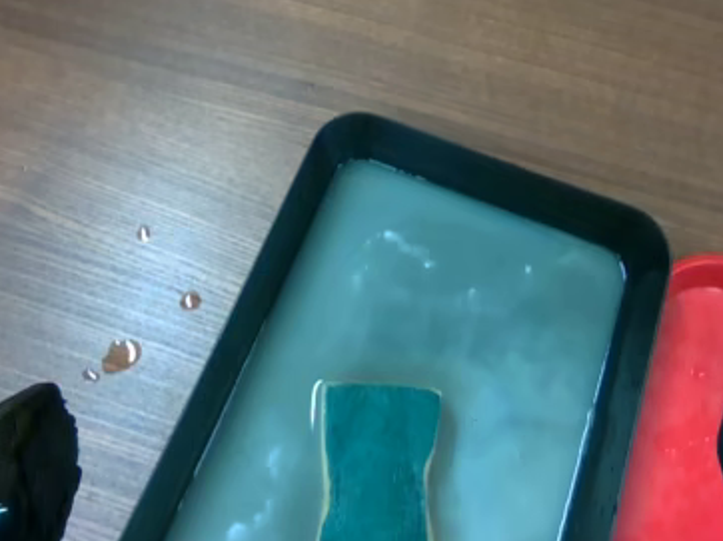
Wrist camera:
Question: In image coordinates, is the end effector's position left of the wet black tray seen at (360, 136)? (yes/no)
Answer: No

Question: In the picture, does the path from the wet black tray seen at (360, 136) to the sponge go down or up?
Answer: Down

